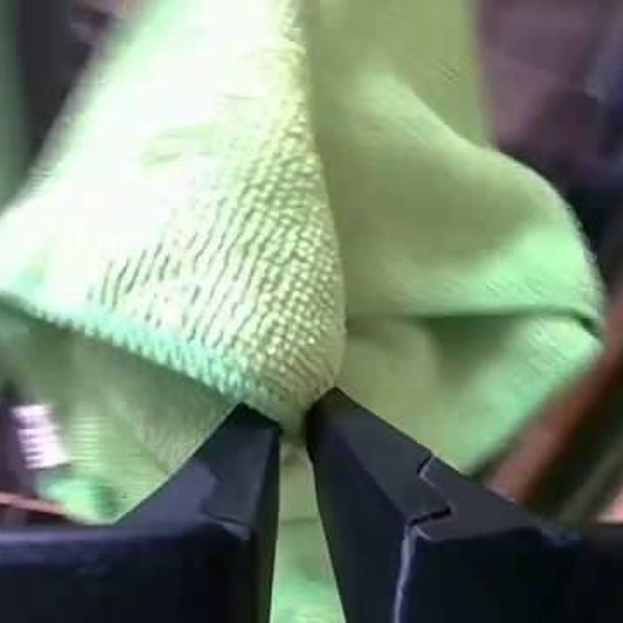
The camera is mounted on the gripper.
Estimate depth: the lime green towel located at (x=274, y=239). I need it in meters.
0.095 m
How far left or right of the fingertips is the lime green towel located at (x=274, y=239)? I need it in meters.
left: 0.006 m
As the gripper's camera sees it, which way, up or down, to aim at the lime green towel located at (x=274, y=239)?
up
